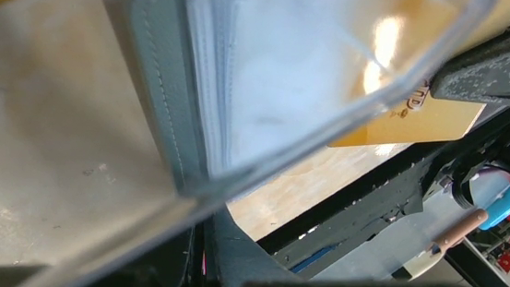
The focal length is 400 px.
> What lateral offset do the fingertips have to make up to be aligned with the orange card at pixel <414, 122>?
Right 7.7 centimeters
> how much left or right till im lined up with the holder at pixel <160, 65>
Left 1.0 centimeters
